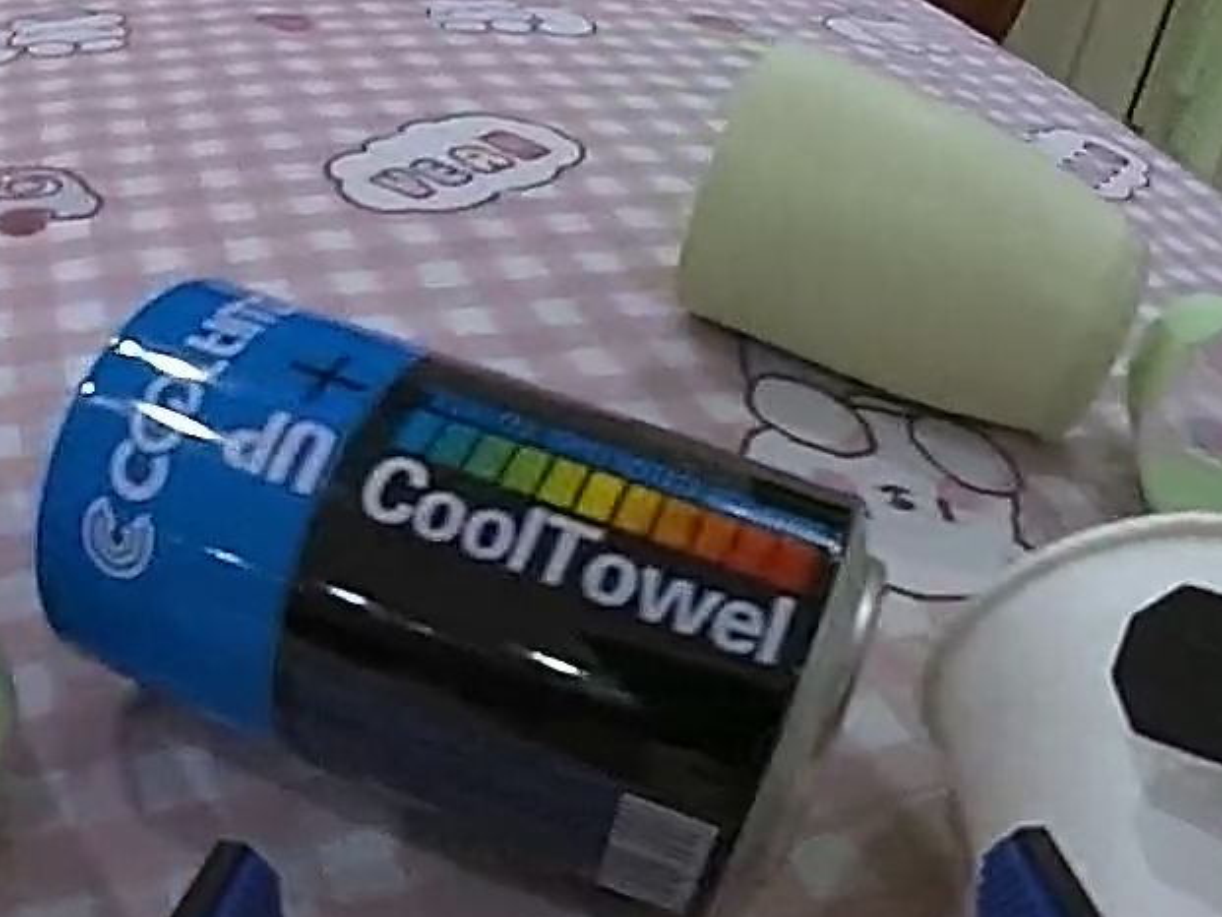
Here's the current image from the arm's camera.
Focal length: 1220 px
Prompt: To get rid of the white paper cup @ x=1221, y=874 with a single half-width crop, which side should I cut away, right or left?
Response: right

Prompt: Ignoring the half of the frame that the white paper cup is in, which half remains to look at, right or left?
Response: left

